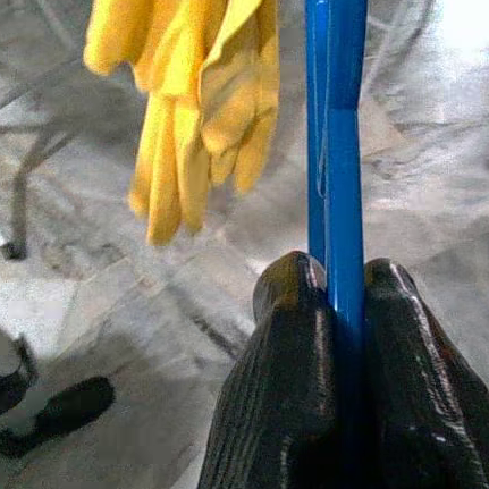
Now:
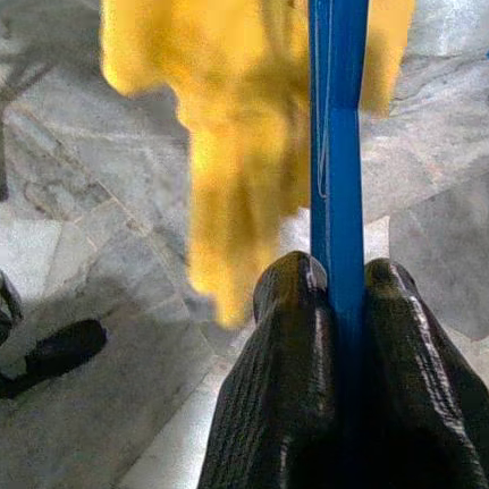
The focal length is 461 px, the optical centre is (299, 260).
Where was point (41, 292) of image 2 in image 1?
[54, 349]
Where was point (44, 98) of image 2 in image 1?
[67, 163]
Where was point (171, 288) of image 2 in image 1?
[181, 346]
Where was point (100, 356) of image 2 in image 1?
[107, 415]
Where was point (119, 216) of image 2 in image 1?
[131, 275]
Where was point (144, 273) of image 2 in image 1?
[154, 332]
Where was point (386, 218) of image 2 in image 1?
hidden
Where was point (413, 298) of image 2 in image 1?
on the gripper
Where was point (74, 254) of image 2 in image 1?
[86, 312]
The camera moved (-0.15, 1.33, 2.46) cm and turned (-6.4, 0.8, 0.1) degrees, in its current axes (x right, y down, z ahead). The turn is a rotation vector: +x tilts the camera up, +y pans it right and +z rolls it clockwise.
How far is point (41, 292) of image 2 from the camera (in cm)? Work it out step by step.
Match in image 1: (54, 349)
Lens distortion: small
Without the rotation = (54, 349) rotated by (6.4, -0.8, -0.1) degrees = (50, 297)
Disparity in x = 50 - 41 = 9 px, too small to triangulate
Depth ≈ 76.8 cm
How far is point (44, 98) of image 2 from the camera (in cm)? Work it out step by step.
Match in image 1: (67, 163)
Lens distortion: small
Without the rotation = (67, 163) rotated by (6.4, -0.8, -0.1) degrees = (51, 107)
Disparity in y = 107 - 98 = 9 px, too small to triangulate
Depth ≈ 91.0 cm
